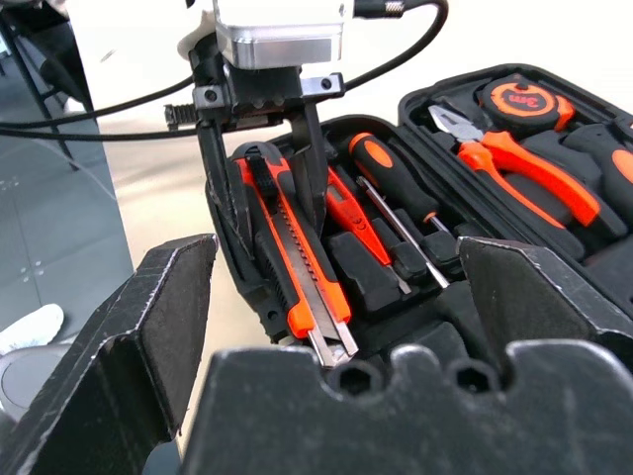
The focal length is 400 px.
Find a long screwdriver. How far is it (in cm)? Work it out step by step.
Position in the image: (391, 178)
Edges: (387, 197), (410, 175)
Apparent size = sqrt((410 - 387)^2 + (197 - 175)^2) = 32 px
True size ≈ 2.1 cm
Depth = focal length * true size / apparent size = 400 * 2.1 / 32 = 26.2 cm
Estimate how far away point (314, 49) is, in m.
0.16
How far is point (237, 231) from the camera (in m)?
0.21
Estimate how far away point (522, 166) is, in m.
0.26
